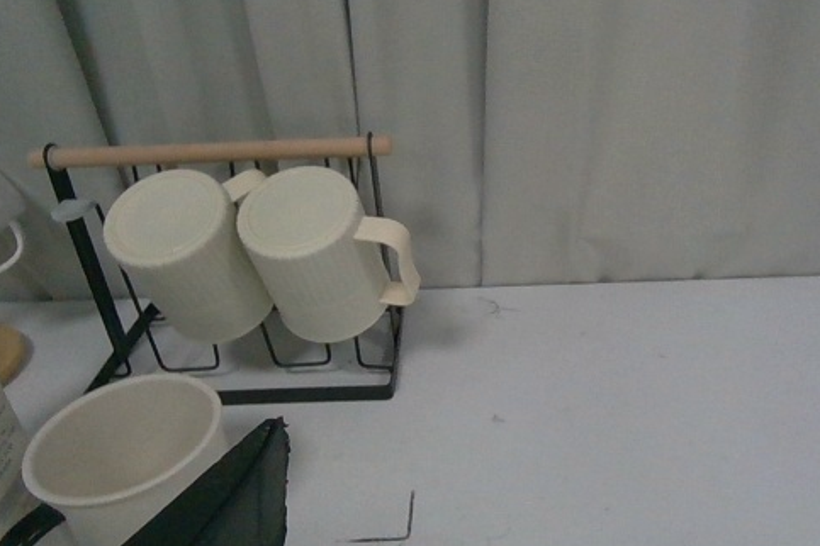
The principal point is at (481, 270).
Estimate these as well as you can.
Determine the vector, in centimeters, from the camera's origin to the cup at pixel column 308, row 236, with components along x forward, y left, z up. (39.5, 10.1, 2.0)
